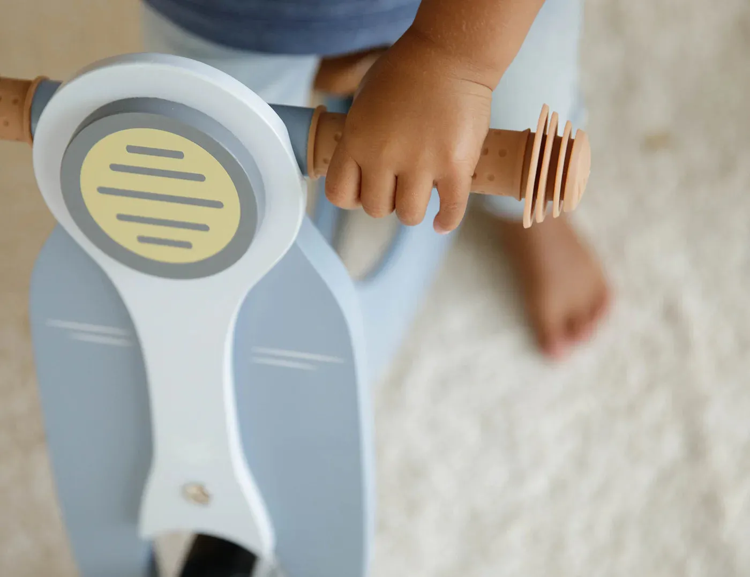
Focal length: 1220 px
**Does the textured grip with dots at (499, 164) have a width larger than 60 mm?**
no

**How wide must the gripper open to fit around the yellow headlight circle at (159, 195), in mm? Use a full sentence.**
The yellow headlight circle at (159, 195) is approximately 71 mm in width.

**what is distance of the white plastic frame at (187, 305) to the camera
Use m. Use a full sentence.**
From where the picture was taken, the white plastic frame at (187, 305) is about 0.560 m away.

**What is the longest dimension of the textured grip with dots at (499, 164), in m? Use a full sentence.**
Taking its longest dimension, the textured grip with dots at (499, 164) measures about 0.114 m.

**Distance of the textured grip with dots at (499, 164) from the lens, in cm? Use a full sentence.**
Looking through the camera, the textured grip with dots at (499, 164) is about 49.7 cm away.

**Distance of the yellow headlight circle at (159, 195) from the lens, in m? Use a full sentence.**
The yellow headlight circle at (159, 195) sits 0.520 m from the camera.

